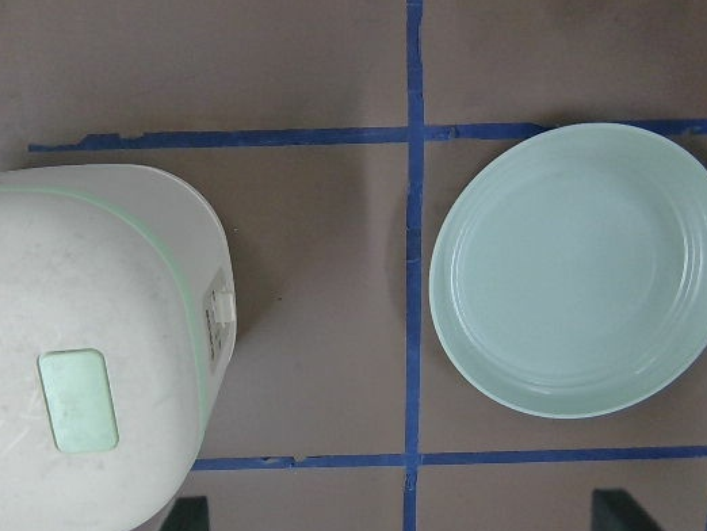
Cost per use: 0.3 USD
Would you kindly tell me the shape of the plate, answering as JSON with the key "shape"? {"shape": "round"}
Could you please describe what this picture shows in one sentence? A pale green plate and a white appliance with a light green trim, seen from above, rest on a brownish surface marked with a grid of blue tape.
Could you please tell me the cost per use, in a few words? 0.3 USD
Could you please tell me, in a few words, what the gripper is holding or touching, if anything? Nothing
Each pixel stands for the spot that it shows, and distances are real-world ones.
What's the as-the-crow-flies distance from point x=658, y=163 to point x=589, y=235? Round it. 6 cm
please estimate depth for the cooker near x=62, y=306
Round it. 24 cm
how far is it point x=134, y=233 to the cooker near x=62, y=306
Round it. 4 cm
